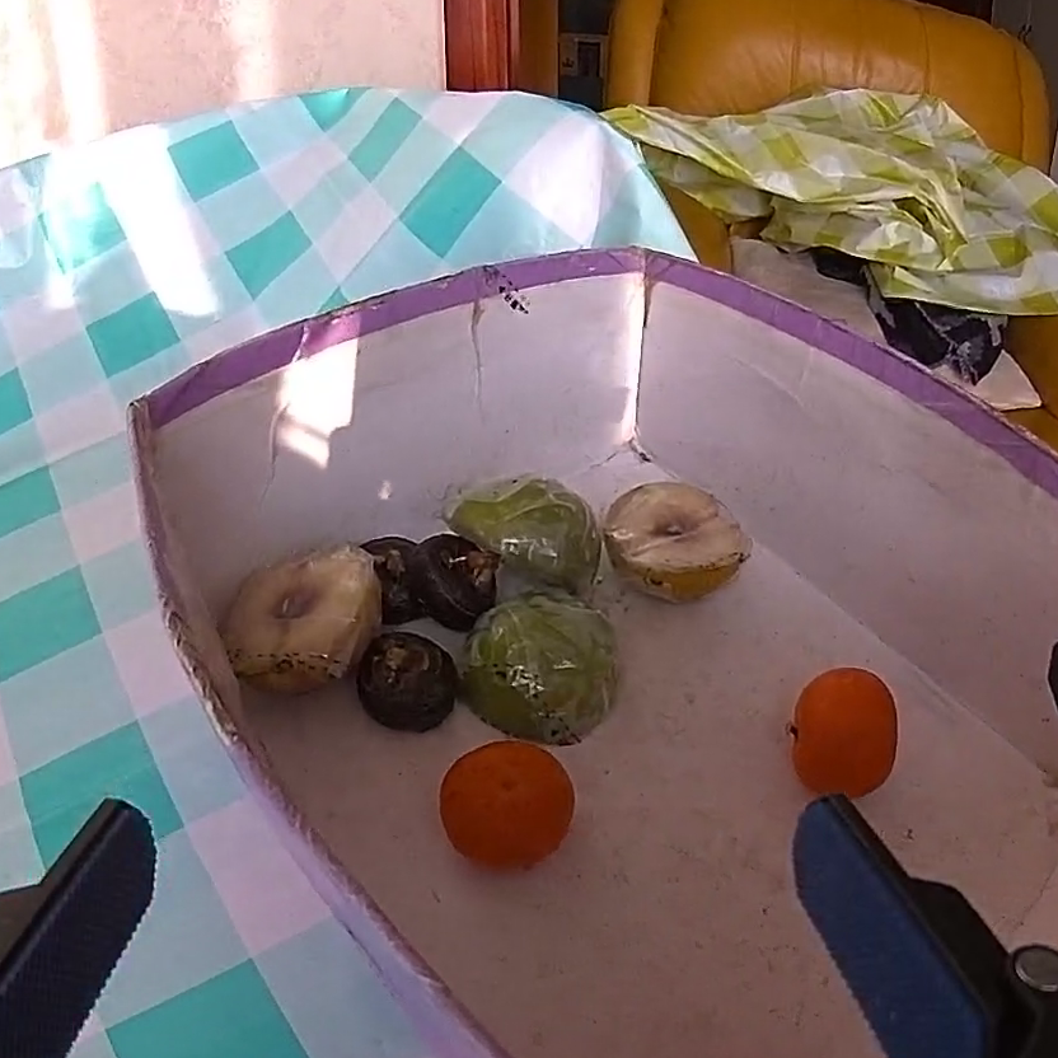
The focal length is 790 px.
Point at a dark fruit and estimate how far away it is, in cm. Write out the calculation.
Pixel: (405, 678)
Edge pixels: (392, 727), (423, 635)
Size in the image = sqrt((423 - 392)^2 + (727 - 635)^2) = 97 px
True size: about 3.5 cm
Distance from the camera = focal length * true size / size in the image = 790 * 3.5 / 97 = 28.5 cm
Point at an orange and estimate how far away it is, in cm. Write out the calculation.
Pixel: (504, 799)
Edge pixels: (439, 804), (574, 804)
Size in the image = 574 - 439 = 135 px
True size: about 4.1 cm
Distance from the camera = focal length * true size / size in the image = 790 * 4.1 / 135 = 24.0 cm
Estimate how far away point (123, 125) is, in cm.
75.8
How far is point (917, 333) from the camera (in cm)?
83.2
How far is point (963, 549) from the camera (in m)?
0.26
